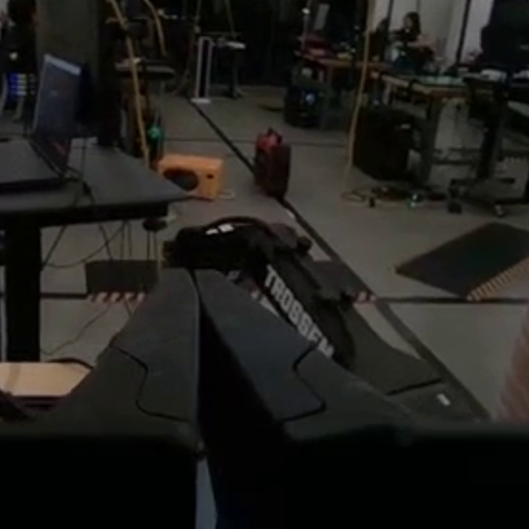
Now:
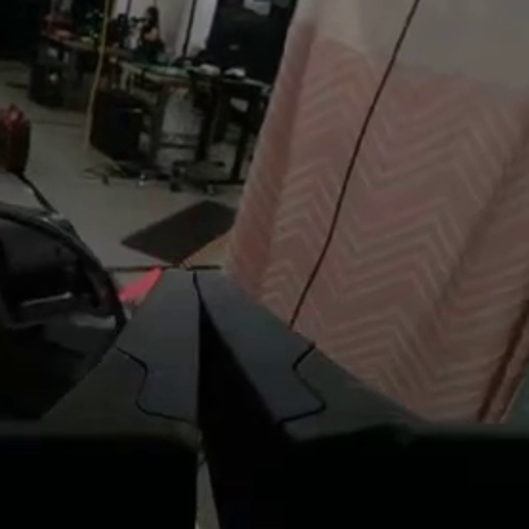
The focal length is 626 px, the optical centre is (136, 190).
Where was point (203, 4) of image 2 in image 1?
[478, 3]
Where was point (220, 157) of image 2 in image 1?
[509, 173]
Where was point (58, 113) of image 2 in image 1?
[316, 134]
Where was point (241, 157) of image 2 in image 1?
out of view
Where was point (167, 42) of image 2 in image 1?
[435, 50]
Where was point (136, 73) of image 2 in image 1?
[401, 86]
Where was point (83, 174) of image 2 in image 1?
[347, 197]
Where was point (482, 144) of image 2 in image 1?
out of view
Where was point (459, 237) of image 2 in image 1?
out of view
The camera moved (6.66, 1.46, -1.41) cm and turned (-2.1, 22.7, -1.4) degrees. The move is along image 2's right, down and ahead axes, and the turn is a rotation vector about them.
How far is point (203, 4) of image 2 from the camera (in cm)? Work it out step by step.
Same point in image 1: (478, 3)
Lens distortion: small
With the camera's turn undone = (478, 3) rotated by (2.1, -22.7, 1.4) degrees = (207, 6)
Disparity in x = 207 - 203 = 4 px, too small to triangulate
Depth by eye ≈ 594.7 cm
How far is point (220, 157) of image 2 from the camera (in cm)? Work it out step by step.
Same point in image 1: (509, 173)
Lens distortion: small
With the camera's turn undone = (509, 173) rotated by (2.1, -22.7, 1.4) degrees = (226, 159)
Disparity in x = 226 - 220 = 6 px, too small to triangulate
Depth by eye ≈ 546.6 cm
